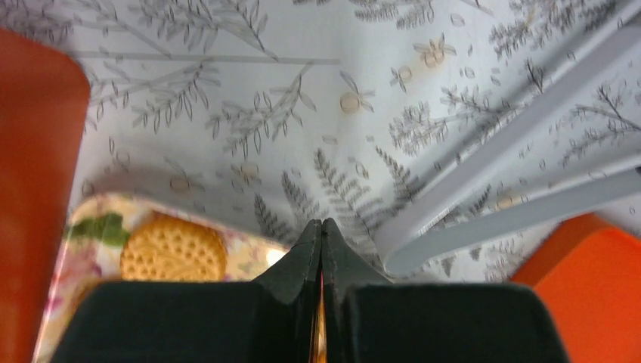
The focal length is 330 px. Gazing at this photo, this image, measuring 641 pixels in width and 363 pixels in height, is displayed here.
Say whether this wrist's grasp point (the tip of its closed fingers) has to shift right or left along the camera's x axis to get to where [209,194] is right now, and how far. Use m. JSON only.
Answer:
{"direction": "left", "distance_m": 0.055}

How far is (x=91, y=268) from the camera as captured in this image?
15.9 cm

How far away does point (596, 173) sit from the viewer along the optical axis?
0.594 feet

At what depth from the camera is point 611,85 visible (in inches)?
6.32

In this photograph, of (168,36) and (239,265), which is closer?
(168,36)

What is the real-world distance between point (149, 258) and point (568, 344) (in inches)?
11.36

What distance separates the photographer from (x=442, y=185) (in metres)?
0.170

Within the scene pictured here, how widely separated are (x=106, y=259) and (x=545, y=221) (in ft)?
0.785

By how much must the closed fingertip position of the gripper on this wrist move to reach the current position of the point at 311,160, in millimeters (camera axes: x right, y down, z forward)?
(-5, -30, 8)

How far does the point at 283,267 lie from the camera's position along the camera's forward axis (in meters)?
0.089

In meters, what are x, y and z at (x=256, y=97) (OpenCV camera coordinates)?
(-0.029, -0.038, 0.142)

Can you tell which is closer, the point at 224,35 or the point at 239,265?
the point at 224,35

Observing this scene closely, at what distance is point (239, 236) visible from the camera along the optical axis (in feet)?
0.535

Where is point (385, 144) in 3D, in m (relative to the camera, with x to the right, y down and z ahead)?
(0.030, -0.020, 0.159)

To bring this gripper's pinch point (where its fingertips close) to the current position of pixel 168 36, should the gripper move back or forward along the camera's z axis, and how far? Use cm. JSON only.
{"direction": "back", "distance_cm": 2.1}

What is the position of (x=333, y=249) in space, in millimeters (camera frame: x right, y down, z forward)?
(3, 20, 103)

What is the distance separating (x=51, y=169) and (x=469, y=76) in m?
0.184

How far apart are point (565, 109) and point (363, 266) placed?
5.74 inches

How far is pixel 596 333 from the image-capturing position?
0.778ft

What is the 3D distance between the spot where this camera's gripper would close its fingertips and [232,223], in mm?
47

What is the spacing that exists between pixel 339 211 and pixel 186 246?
7.6 cm

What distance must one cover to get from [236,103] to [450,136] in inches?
4.06

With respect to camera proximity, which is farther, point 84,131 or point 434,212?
point 434,212

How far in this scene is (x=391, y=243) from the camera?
174mm

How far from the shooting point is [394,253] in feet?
0.580
